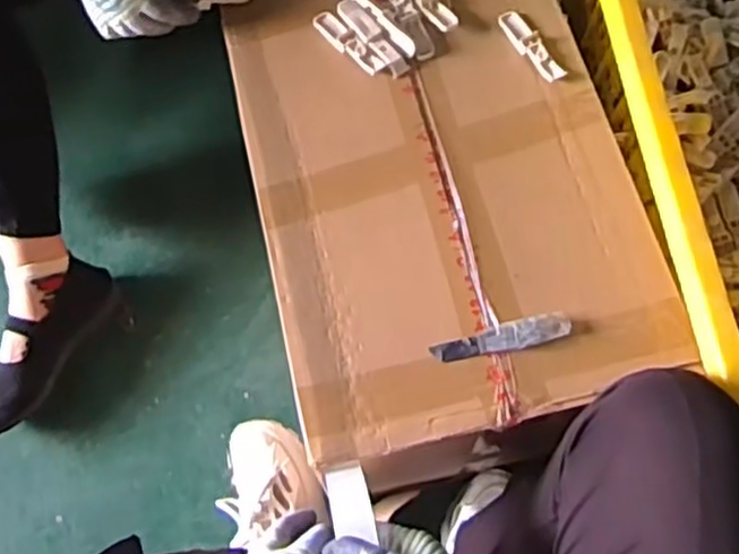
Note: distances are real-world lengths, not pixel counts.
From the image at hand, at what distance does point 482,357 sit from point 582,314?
10.2 centimetres

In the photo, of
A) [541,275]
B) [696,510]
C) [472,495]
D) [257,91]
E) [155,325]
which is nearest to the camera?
[696,510]

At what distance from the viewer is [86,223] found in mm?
1157

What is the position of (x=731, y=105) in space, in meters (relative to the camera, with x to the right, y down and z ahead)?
(0.405, -0.192, 0.867)

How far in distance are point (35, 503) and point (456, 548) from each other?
551 millimetres

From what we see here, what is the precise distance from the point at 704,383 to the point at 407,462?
0.371 metres

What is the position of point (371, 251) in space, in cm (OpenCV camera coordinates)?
(0.2, -2.5, 73.8)

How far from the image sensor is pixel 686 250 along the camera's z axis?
0.667 metres

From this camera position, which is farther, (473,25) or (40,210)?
(40,210)

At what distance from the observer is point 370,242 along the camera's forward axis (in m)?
0.741

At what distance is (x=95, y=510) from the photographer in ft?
3.285

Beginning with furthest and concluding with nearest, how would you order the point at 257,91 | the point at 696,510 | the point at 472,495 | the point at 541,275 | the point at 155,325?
the point at 155,325
the point at 472,495
the point at 257,91
the point at 541,275
the point at 696,510

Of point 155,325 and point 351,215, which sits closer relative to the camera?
point 351,215

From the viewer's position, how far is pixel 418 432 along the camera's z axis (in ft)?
2.211

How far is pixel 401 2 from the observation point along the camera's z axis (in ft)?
2.691

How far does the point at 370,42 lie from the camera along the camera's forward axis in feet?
2.650

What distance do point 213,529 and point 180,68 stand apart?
29.51 inches

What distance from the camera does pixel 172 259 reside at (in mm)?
1115

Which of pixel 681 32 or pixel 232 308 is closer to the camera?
pixel 681 32

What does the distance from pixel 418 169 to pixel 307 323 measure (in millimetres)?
192

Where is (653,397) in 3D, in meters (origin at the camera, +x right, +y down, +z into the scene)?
(0.218, 0.092, 0.599)

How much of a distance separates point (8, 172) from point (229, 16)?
1.149 ft

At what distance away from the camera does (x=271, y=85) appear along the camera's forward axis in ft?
2.631
